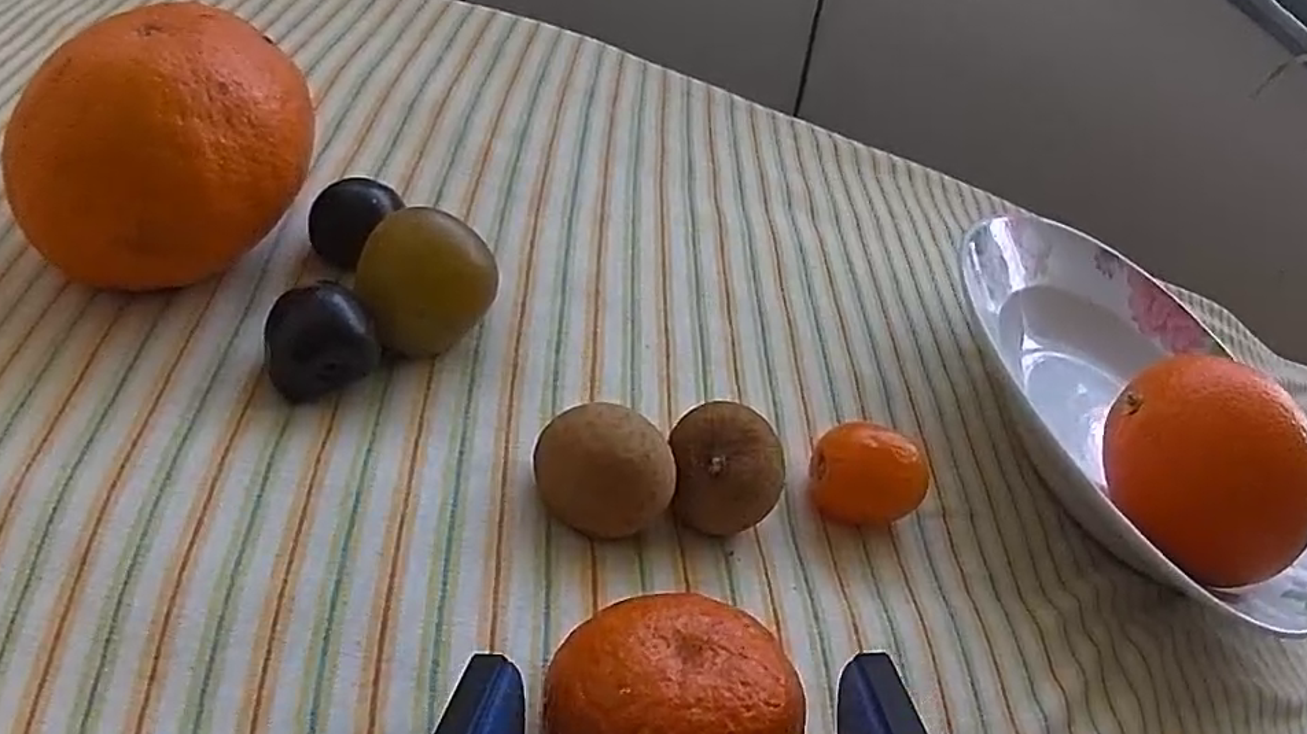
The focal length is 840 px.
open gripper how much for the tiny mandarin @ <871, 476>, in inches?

1 inch

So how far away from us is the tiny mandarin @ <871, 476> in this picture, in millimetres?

About 185 millimetres.

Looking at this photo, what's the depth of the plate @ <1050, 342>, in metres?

Estimated at 0.28 metres.

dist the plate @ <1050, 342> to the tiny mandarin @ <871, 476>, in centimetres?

I'd say 14 centimetres.

